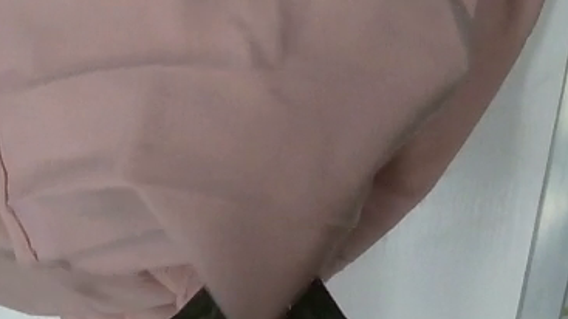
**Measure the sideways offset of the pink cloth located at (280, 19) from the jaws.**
0.4 centimetres right

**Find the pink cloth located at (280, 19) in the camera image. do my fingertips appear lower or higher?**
lower

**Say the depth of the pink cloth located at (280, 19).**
14.5 centimetres

